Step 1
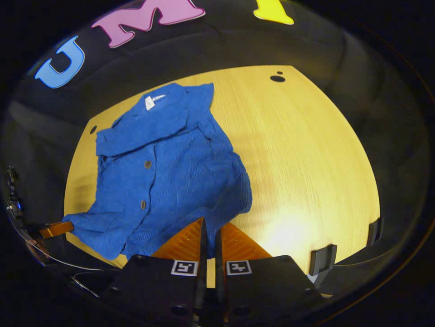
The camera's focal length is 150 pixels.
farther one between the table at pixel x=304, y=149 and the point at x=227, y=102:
The point at x=227, y=102.
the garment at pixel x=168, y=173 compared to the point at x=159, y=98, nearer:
The garment at pixel x=168, y=173.
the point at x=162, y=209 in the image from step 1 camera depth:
0.260 m.
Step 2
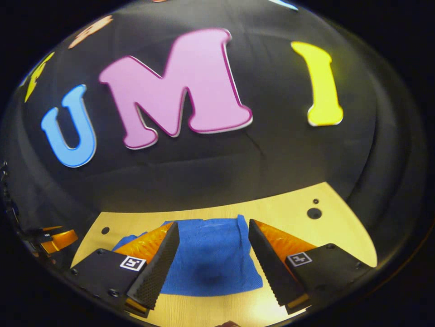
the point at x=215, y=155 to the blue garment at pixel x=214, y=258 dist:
0.315 m.
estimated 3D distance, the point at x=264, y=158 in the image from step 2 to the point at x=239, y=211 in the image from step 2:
0.223 m.
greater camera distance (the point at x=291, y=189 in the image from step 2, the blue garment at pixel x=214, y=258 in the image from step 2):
The point at x=291, y=189 in the image from step 2.
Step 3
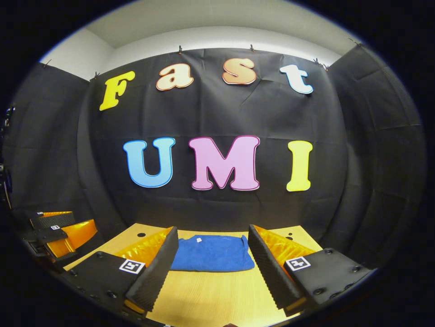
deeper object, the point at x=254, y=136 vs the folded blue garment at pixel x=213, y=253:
The point at x=254, y=136.
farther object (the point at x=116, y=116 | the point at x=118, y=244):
The point at x=116, y=116.
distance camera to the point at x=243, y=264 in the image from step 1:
0.060 m.
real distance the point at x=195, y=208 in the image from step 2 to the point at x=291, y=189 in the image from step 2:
0.376 m.
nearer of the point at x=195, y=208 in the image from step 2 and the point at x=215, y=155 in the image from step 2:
The point at x=215, y=155 in the image from step 2.
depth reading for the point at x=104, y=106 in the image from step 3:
0.646 m.
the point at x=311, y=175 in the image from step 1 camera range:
0.251 m.
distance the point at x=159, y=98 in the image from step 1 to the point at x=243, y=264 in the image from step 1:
0.537 m.
